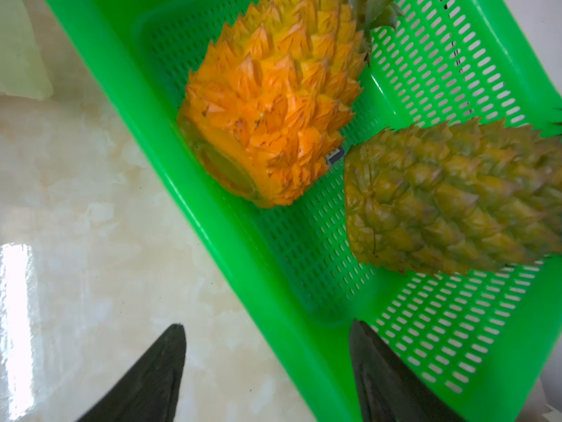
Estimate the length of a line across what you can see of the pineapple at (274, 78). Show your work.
Actual size ≈ 9.3 cm
Endpoints: (207, 48), (353, 115)
Size in pixels = sqrt((353 - 207)^2 + (115 - 48)^2) = 161 px
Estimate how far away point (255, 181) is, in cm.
13.3
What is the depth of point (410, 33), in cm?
22.4
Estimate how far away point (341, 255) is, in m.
0.21
